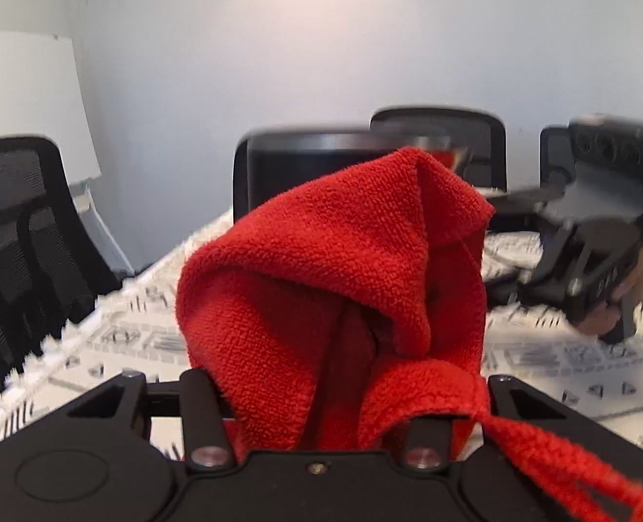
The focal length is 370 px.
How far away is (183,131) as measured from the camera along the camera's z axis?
6.213 ft

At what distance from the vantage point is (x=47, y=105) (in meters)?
1.437

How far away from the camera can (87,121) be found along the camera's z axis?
68.67 inches

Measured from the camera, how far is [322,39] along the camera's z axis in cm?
166.9

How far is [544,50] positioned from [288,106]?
4.813 feet

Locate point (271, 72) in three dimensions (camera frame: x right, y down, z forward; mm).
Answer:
(-264, -996, 1757)

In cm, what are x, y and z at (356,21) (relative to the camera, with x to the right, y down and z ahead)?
(18.2, -124.1, 161.3)

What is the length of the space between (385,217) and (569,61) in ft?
7.345

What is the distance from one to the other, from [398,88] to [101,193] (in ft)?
6.151

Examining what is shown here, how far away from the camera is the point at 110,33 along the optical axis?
5.543 ft

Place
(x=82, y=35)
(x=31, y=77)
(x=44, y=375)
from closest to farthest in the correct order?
(x=44, y=375)
(x=31, y=77)
(x=82, y=35)

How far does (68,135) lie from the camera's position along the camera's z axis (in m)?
1.605

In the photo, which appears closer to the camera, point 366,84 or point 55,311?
point 55,311

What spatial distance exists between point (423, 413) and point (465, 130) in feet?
3.713

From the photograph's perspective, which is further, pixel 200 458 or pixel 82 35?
pixel 82 35

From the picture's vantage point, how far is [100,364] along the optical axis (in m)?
0.312

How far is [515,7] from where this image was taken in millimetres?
1437

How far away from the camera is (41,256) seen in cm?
71.3

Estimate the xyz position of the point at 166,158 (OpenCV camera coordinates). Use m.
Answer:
(-0.897, -0.595, 1.948)

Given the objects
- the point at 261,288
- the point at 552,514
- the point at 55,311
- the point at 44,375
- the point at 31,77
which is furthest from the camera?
the point at 31,77

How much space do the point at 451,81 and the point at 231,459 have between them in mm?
1991

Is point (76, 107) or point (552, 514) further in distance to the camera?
point (76, 107)

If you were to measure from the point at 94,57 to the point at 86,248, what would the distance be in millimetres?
1757
